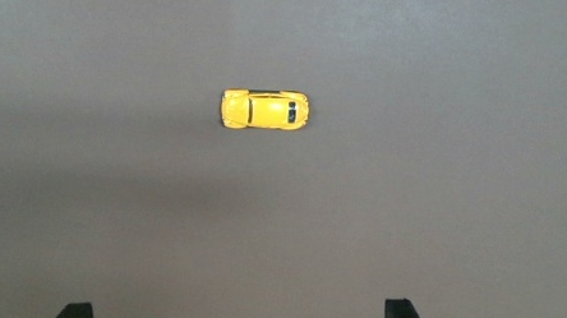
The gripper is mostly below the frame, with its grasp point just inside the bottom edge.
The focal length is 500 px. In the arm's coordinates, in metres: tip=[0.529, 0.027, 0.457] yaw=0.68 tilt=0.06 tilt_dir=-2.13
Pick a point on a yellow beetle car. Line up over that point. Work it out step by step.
Yellow beetle car: at (247, 107)
Where the gripper would land: (280, 130)
Gap right in the image ≈ -0.039 m
Gap up in the image ≈ 0.026 m
Image right, in the arm's axes = (cos(yaw), sin(yaw)) = (cos(0.68), sin(0.68)) = (0.778, 0.629)
Image up, in the arm's axes = (-sin(yaw), cos(yaw)) = (-0.629, 0.778)
Move = gap right × image right + gap up × image up = -0.039 × (0.778, 0.629) + 0.026 × (-0.629, 0.778) = (-0.047, -0.004) m
Goal = tip + move = (0.529, 0.027) + (-0.047, -0.004) = (0.482, 0.023) m
Distance to move = √((-0.047)² + (-0.004)²) = 0.047 m
Lined up before moving (within 0.02 m)? 0.047 ≥ 0.02, so no
